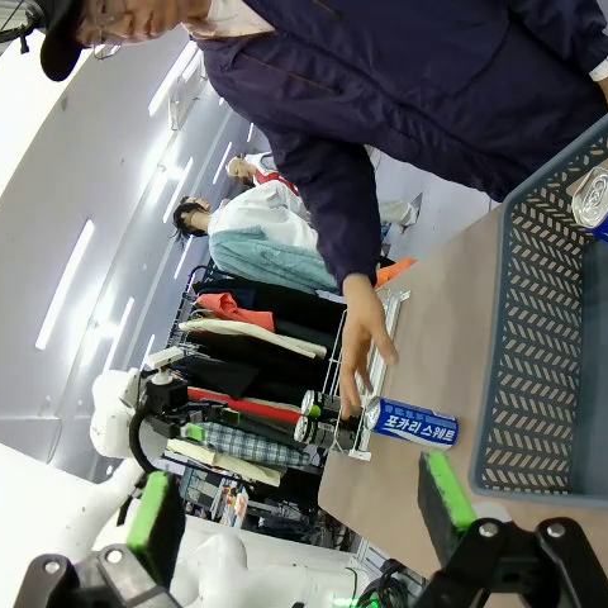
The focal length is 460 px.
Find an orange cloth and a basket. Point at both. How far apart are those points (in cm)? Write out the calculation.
Orange cloth: at (221, 303), depth ~ 195.6 cm
Basket: at (597, 417), depth ~ 38.4 cm
Gap across the image ~ 68.4 cm
Depth gap = 195.6 - 38.4 = 157.2 cm
Total distance = sqrt(gap across the image**2 + depth gap**2) = sqrt(68.4**2 + 157.2**2) = 171.4 cm
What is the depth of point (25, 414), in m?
2.837
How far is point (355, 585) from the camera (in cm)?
92.7
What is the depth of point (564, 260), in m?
0.461
